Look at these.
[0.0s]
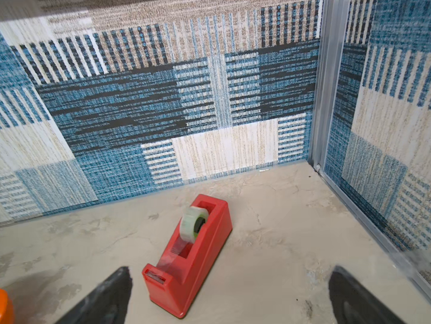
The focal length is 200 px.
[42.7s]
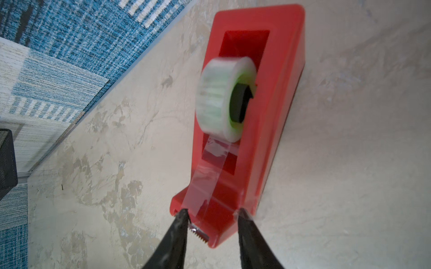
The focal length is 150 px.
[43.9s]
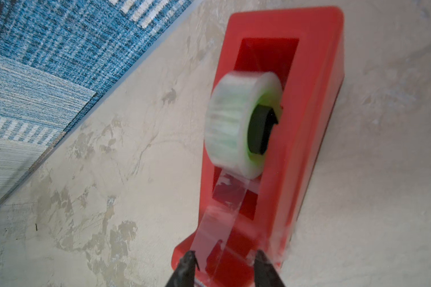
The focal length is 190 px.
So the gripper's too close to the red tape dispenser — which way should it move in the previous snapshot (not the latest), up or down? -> down
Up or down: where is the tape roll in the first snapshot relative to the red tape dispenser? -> up
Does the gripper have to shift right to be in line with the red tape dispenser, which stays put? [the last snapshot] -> yes
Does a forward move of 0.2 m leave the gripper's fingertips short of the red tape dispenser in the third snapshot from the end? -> no
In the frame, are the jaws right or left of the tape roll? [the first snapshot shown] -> right
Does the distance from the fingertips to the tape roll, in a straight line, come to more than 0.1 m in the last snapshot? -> no
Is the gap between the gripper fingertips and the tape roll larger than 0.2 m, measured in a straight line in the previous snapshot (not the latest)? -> no
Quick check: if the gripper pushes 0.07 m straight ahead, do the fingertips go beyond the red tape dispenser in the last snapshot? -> yes
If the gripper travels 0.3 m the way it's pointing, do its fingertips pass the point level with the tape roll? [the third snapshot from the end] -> yes
